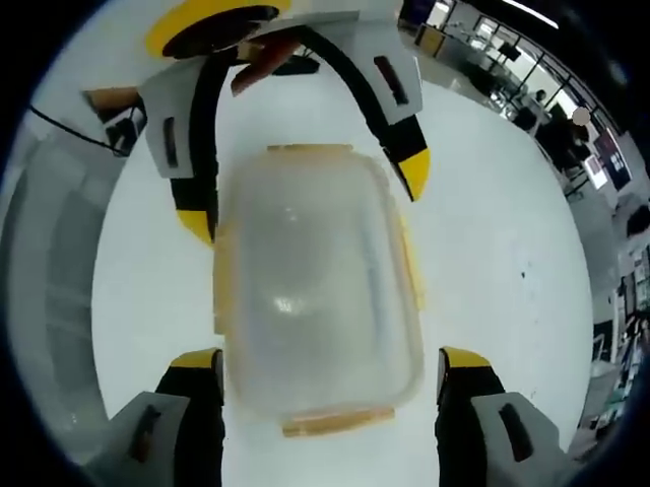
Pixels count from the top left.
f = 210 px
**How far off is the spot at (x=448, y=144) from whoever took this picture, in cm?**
29.1 cm.

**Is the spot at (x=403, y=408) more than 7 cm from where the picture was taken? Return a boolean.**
True

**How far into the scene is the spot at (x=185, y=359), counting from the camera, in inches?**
3.0 in.

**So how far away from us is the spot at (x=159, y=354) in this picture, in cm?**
13.7 cm.

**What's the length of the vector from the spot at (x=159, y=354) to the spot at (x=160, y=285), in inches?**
2.7 in.

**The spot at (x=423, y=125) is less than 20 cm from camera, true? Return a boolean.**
False

